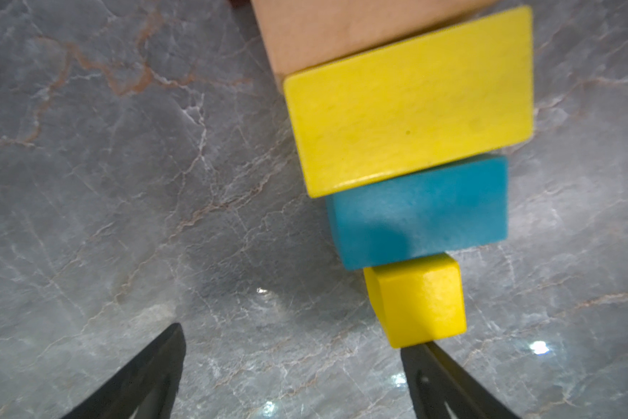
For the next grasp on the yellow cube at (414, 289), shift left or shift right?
right
